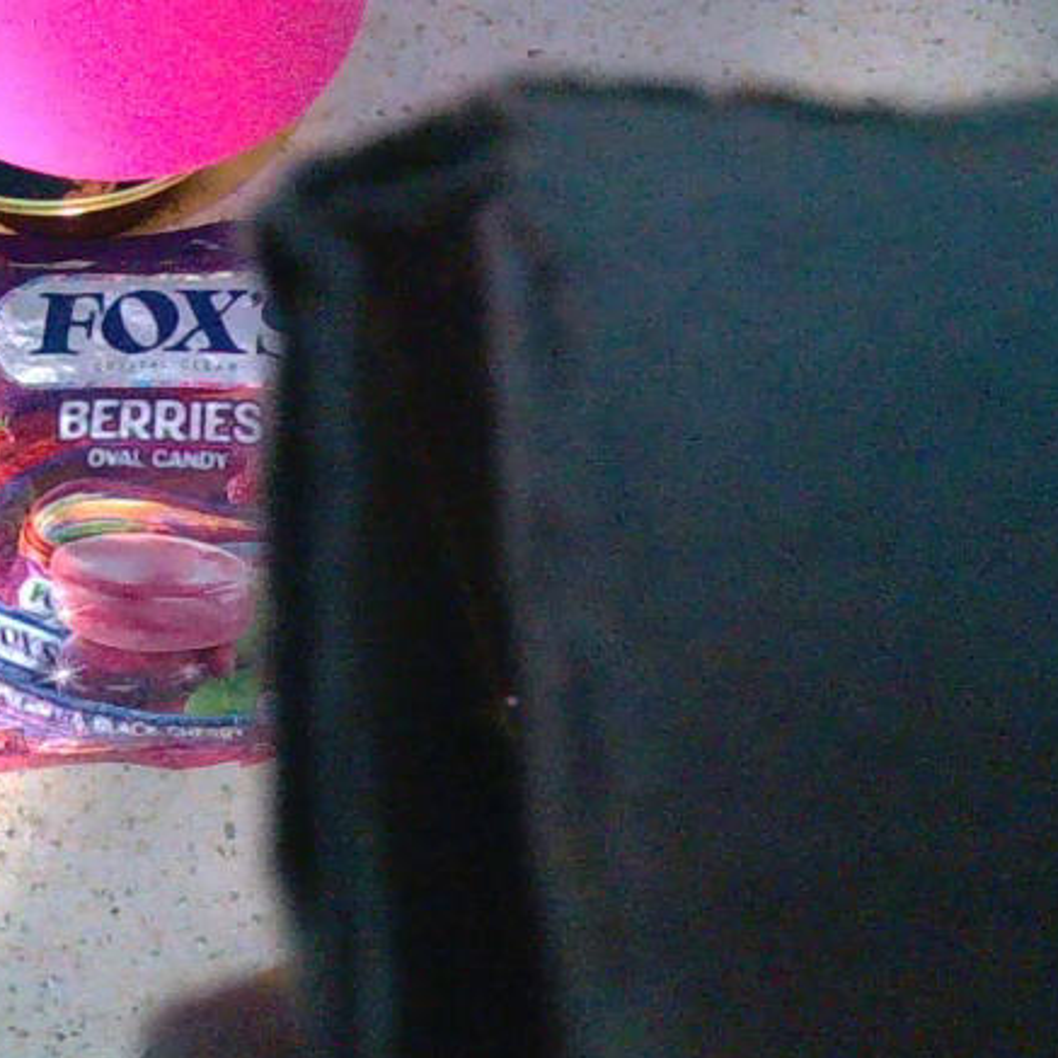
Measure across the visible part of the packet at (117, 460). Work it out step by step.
Real size: about 14.8 cm
Opposite edges: (113, 240), (123, 760)
Size in pixels = sqrt((123 - 113)^2 + (760 - 240)^2) = 520 px
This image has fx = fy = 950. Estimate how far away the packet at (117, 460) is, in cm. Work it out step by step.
Depth = focal length * real size / size in pixels = 950 * 14.8 / 520 = 27.0 cm
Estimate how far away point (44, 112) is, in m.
0.131
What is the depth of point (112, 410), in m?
0.247
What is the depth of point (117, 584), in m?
0.245
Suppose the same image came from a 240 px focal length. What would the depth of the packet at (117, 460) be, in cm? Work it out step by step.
Depth = focal length * real size / size in pixels = 240 * 14.8 / 520 = 6.8 cm
